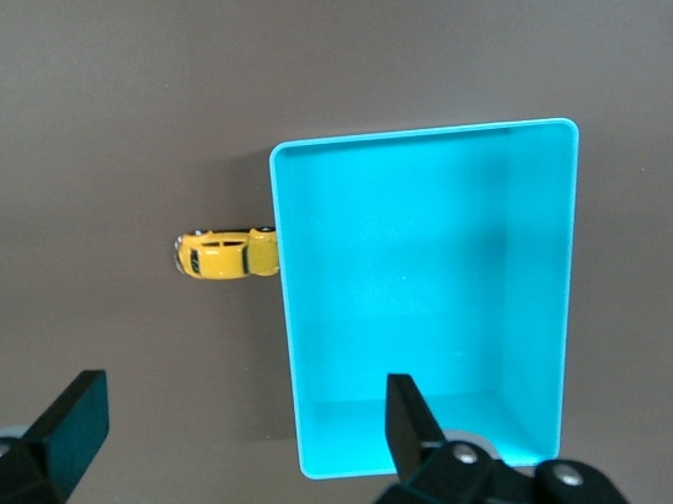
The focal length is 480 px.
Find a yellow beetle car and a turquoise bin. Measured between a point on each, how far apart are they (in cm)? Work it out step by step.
Yellow beetle car: at (228, 255), depth ≈ 46.7 cm
Turquoise bin: at (427, 271), depth ≈ 50.0 cm
Gap in the image plane ≈ 20.6 cm
Depth gap = 50.0 − 46.7 = 3.3 cm
Straight-line distance = √(gap in the image plane² + depth gap²) = √(20.6² + 3.3²) = 20.9 cm
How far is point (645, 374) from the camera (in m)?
0.520
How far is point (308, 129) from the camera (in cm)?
47.0
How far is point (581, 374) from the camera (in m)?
0.523
